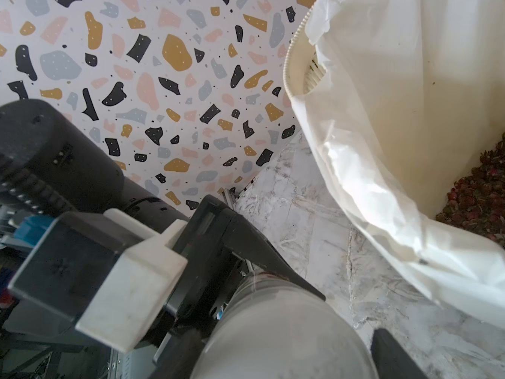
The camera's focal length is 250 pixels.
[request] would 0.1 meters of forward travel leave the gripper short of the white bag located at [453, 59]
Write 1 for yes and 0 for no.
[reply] 1
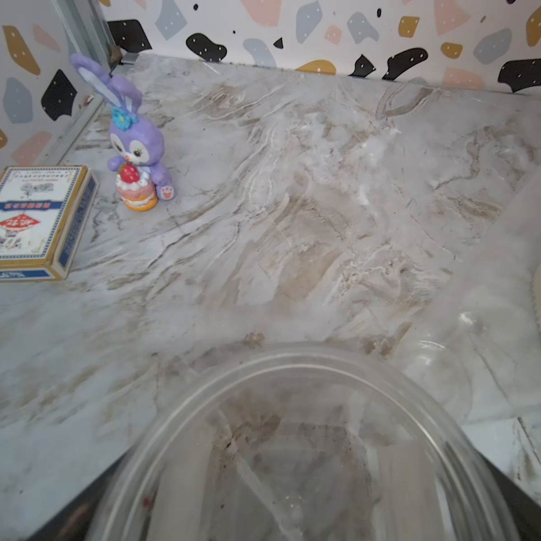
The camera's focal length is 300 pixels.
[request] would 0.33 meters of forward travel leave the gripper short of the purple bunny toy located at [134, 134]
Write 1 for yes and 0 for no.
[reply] 0
